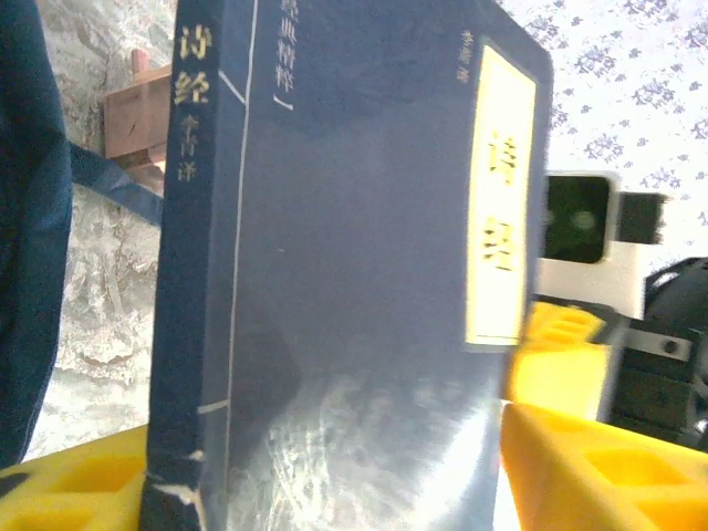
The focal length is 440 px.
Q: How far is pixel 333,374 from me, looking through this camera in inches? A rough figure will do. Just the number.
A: 3
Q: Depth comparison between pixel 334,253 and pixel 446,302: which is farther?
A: pixel 446,302
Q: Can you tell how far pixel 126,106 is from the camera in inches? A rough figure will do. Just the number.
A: 11
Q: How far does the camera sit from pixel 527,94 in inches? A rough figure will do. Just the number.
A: 5
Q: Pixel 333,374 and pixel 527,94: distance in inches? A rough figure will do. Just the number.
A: 4
